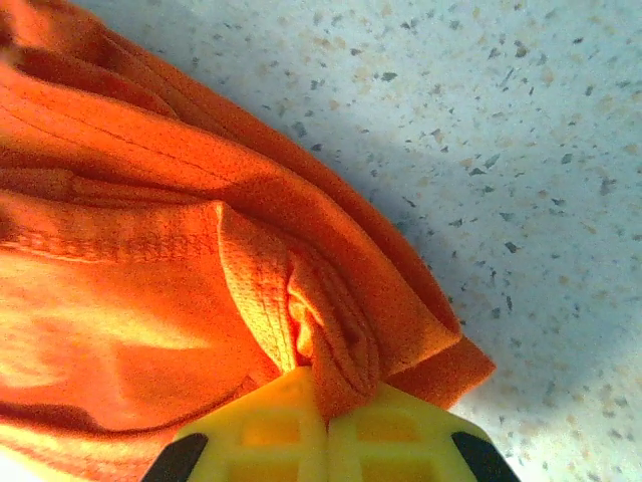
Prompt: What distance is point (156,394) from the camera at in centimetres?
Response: 10.6

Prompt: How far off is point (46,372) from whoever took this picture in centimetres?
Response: 10.9

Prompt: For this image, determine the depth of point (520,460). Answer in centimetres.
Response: 9.7

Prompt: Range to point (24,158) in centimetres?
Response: 9.8

